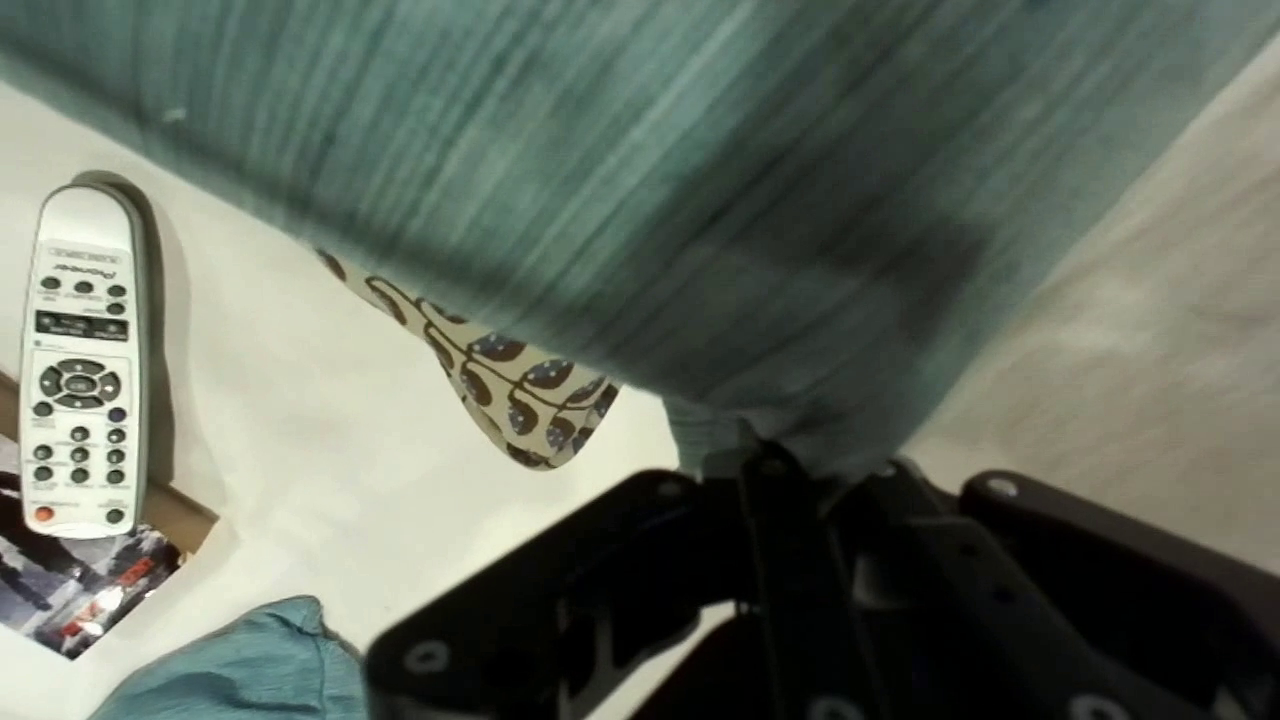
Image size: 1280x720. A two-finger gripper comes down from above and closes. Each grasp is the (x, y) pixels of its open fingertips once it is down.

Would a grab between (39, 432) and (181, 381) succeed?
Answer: No

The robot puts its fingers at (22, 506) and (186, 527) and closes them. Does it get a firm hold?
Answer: No

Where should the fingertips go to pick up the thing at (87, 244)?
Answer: [[14, 377], [197, 394]]

